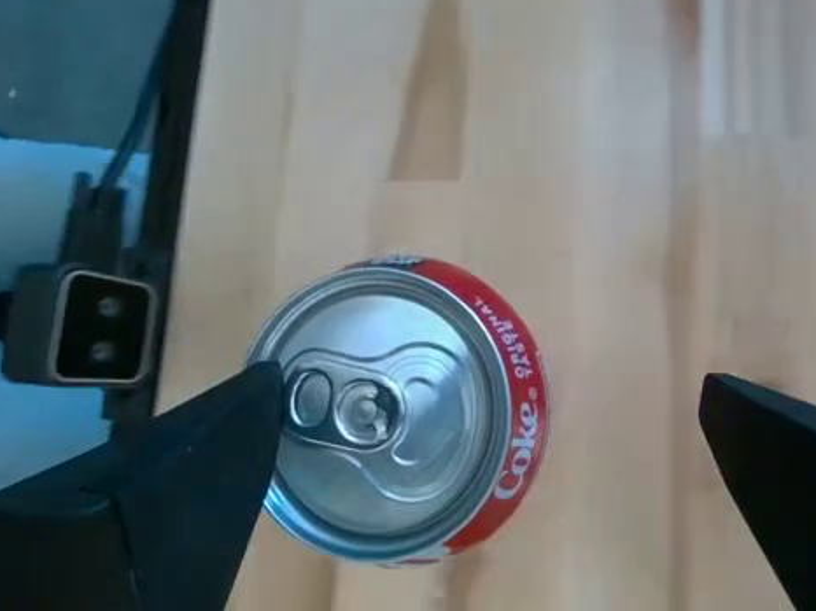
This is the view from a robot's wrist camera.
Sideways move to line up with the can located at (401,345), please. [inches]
Something like 0.8 in left.
